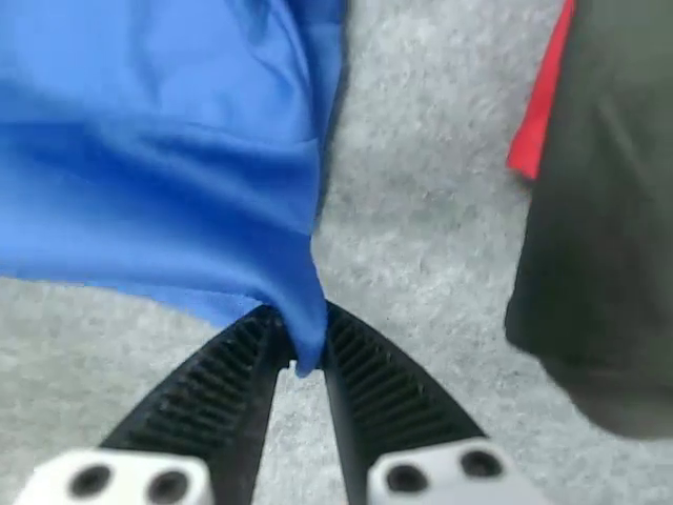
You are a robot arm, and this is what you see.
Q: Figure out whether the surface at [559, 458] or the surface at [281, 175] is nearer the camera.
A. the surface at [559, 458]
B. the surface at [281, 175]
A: B
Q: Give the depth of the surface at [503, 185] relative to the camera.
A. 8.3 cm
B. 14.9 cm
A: B
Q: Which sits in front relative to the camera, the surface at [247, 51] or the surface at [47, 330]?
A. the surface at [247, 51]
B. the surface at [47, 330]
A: A
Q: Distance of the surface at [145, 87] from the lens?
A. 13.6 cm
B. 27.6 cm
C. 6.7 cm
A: A
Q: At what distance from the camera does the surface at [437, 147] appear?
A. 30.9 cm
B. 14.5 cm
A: B
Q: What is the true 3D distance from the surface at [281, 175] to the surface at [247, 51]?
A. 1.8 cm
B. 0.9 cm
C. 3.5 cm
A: C
